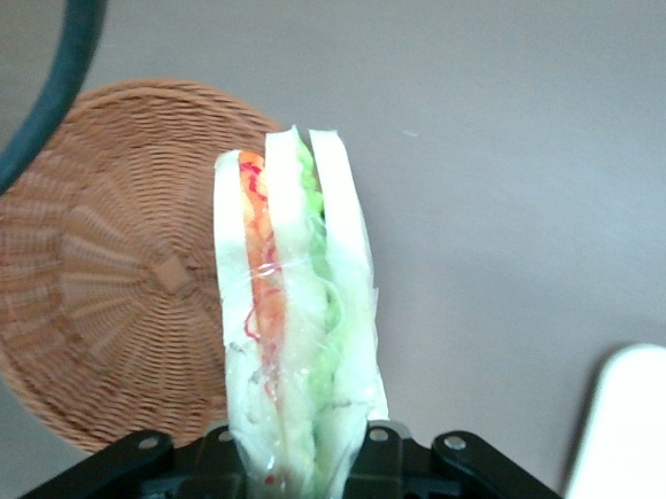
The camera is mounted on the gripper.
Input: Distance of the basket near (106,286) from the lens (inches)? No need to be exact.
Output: 15 inches
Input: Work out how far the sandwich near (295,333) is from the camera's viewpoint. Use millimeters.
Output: 121 millimeters
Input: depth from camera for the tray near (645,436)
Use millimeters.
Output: 334 millimeters
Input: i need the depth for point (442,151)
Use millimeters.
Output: 351 millimeters
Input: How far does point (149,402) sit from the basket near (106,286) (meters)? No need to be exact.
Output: 0.11 meters
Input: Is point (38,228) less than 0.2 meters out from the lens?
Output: no
